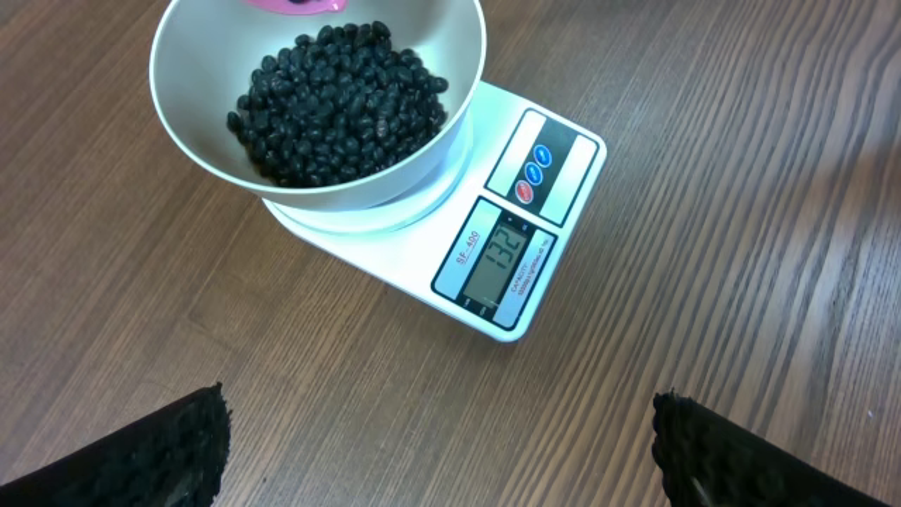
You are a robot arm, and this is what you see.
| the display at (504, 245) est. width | 20 millimeters |
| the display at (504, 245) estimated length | 50 millimeters |
